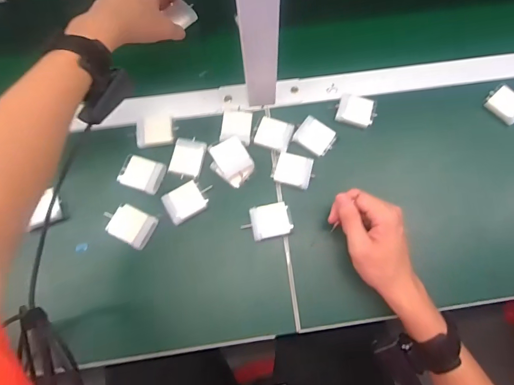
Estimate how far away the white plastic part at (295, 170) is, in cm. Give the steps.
Edges: (275, 166), (311, 175)
True size ~ 4.9 cm
Size in the image = sqrt((311 - 275)**2 + (175 - 166)**2) = 37 px
Focal length ~ 370 px
Distance from the camera = focal length * true size / size in the image = 370 * 4.9 / 37 = 49.0 cm
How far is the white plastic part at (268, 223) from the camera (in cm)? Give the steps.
Edges: (250, 226), (290, 217)
True size ~ 5.3 cm
Size in the image = sqrt((290 - 250)**2 + (226 - 217)**2) = 41 px
Distance from the camera = focal length * true size / size in the image = 370 * 5.3 / 41 = 47.8 cm
